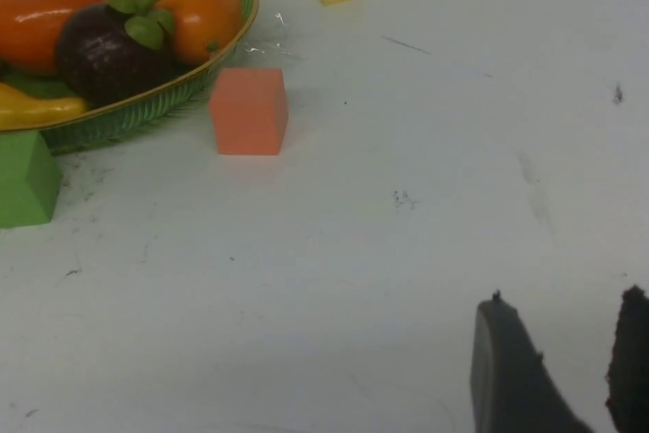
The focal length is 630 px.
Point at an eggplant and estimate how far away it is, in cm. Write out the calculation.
Position in the image: (115, 40)
Edges: (58, 74), (173, 23)
Apparent span = √((173 − 58)² + (74 − 23)²) = 126 px
Actual span ≈ 7.5 cm
Depth = focal length × actual span ÷ apparent span = 630 × 7.5 ÷ 126 = 37.5 cm
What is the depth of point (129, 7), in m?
0.375
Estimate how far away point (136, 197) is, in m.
0.352
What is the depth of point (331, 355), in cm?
27.2
